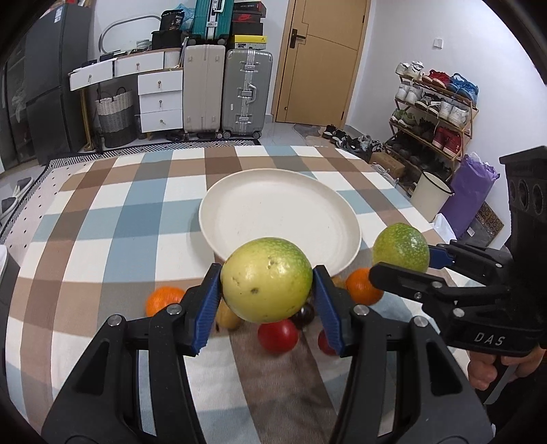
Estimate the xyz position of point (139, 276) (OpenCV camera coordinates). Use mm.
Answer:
(-152, 74, 209)

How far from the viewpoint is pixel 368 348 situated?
0.052 meters

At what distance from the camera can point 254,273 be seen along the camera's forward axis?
107 mm

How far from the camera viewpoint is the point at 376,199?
1.343 ft

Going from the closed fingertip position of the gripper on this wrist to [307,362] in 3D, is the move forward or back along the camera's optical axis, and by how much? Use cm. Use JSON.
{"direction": "forward", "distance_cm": 3.5}

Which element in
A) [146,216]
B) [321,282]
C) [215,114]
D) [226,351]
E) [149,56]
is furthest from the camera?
[215,114]

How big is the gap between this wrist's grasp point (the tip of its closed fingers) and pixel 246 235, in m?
0.154

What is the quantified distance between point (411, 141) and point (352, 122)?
1560 millimetres

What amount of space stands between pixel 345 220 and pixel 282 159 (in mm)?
231

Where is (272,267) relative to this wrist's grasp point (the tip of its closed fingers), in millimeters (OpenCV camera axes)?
(3, -7, -22)

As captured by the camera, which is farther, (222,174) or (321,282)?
(222,174)

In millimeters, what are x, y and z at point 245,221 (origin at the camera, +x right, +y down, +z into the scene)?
(-32, 10, 302)

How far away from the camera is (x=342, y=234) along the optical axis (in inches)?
11.76

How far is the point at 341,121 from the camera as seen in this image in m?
2.975

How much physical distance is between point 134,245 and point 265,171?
0.245m

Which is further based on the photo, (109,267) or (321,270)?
(109,267)

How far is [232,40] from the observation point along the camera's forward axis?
1327 millimetres

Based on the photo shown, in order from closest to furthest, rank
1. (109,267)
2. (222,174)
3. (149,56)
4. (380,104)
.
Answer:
(109,267) → (222,174) → (149,56) → (380,104)

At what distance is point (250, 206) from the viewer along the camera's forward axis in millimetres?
326

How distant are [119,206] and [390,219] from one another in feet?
1.627

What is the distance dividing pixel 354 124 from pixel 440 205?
228.5cm

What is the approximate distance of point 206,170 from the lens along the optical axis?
401mm

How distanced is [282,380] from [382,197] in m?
0.416

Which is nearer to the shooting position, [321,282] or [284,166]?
[321,282]

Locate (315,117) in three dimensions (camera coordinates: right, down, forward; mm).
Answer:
(705, -1429, 2822)

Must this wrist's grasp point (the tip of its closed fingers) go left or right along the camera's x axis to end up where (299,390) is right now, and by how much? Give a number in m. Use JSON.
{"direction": "right", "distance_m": 0.030}

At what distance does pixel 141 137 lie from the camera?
1.721m
